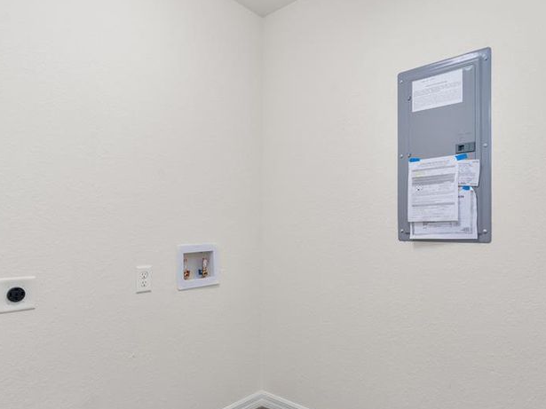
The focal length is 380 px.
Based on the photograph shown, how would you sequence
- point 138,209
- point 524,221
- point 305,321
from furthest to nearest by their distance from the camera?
point 305,321 → point 138,209 → point 524,221

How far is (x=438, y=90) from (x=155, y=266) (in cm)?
151

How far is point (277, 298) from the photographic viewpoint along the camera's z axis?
223 centimetres

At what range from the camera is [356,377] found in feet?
6.07

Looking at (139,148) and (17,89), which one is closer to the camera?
(17,89)

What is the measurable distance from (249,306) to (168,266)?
611 mm

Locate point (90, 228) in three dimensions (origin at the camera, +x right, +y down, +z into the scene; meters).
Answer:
(-0.76, 0.10, 1.61)

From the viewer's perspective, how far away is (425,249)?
5.39 ft

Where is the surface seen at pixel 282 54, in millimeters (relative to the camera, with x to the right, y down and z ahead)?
(63, -886, 2283)

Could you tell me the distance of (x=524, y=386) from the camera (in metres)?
1.37

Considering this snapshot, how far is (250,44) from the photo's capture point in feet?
7.65

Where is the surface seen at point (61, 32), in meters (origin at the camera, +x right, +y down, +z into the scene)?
(-0.84, -0.68, 1.57)

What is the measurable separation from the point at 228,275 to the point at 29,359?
98 centimetres

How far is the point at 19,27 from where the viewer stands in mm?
1471

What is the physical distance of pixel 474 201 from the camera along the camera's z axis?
151 cm

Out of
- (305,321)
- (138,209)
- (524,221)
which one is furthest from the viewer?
(305,321)

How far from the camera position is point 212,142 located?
209 cm

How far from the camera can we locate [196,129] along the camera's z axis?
2018mm

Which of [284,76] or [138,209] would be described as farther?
[284,76]

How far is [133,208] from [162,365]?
76 centimetres

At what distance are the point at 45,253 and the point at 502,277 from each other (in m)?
1.78

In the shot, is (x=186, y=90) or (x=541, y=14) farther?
(x=186, y=90)

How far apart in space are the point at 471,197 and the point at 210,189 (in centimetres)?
127
